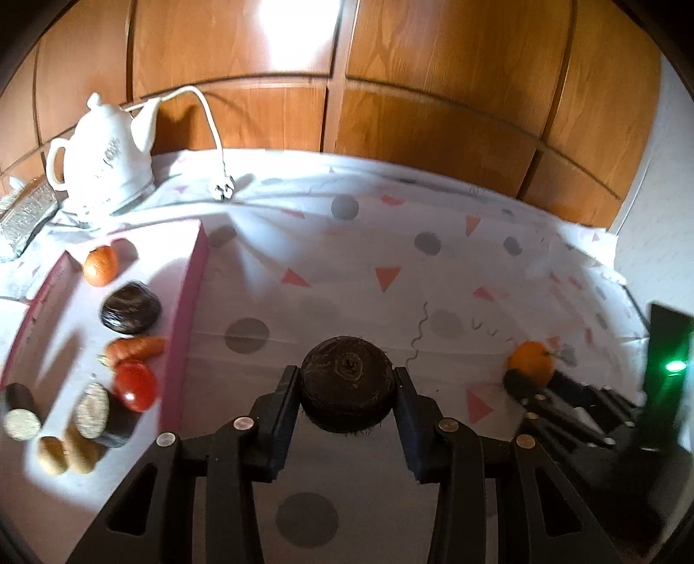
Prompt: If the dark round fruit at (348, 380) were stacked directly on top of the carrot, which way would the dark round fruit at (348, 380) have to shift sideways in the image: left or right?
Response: left

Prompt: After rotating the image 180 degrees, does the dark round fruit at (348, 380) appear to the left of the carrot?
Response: yes

